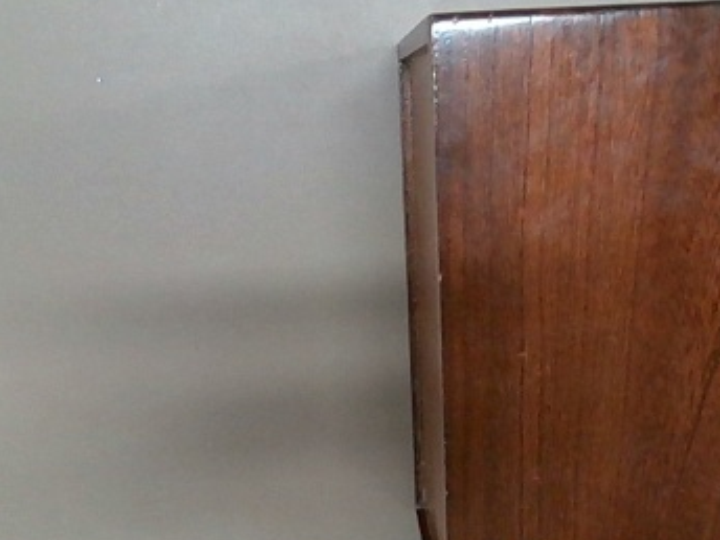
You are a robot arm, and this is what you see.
Seen from the camera, point (x=220, y=371) lies at a depth of 58.5 cm.
Out of point (x=168, y=254) and point (x=664, y=411), closest to the camera is point (x=664, y=411).
From the lens, point (x=212, y=321) is about 57.8 cm away.
From the viewpoint of this photo, point (x=216, y=268) is 57.0 cm away.
The nearer to the camera, of point (x=264, y=348) and point (x=455, y=340), is point (x=455, y=340).
